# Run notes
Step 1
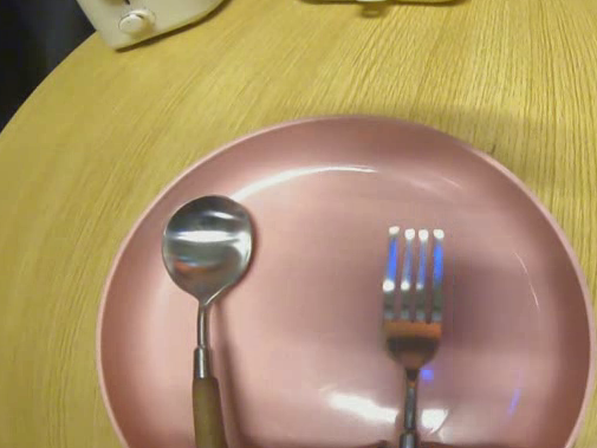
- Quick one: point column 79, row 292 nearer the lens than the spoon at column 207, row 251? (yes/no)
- no
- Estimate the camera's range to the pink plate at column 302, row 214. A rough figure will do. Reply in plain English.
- The pink plate at column 302, row 214 is at a depth of 0.19 m.
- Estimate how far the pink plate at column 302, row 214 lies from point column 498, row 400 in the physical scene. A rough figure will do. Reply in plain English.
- Measured in 3D, the distance from point column 498, row 400 to the pink plate at column 302, row 214 is 0.13 m.
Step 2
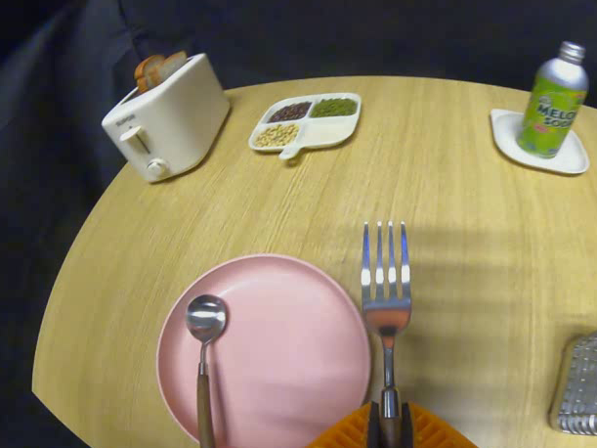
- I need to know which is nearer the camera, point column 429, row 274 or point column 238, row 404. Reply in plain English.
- Of point column 429, row 274 and point column 238, row 404, the lower depth value goes to point column 238, row 404.
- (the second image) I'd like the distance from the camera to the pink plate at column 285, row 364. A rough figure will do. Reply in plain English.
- Along the camera's viewing axis, the pink plate at column 285, row 364 is 0.26 m out.
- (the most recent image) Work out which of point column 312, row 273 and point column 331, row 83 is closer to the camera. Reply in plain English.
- Of point column 312, row 273 and point column 331, row 83, the lower depth value goes to point column 312, row 273.
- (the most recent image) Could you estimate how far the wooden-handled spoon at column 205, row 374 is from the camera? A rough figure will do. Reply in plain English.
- Looking through the camera, the wooden-handled spoon at column 205, row 374 is about 0.25 m away.
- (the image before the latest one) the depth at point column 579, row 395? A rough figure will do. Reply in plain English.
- The distance between the lens and point column 579, row 395 is 0.11 m.
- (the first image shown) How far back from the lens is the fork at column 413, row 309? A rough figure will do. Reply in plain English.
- The photo places the fork at column 413, row 309 at a depth of 0.15 m.
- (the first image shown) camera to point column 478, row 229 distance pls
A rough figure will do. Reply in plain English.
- The distance between the lens and point column 478, row 229 is 0.17 m.
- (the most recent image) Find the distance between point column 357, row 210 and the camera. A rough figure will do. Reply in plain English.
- In camera coordinates, point column 357, row 210 has a depth of 0.36 m.
